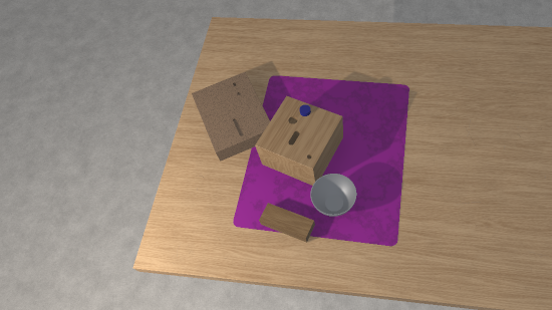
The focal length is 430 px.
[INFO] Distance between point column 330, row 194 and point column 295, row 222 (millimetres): 96
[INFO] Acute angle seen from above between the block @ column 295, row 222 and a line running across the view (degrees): 26
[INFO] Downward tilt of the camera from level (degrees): 58
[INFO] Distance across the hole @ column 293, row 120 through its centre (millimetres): 18
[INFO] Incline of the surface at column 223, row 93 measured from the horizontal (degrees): 0
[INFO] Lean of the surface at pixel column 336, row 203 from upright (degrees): 88
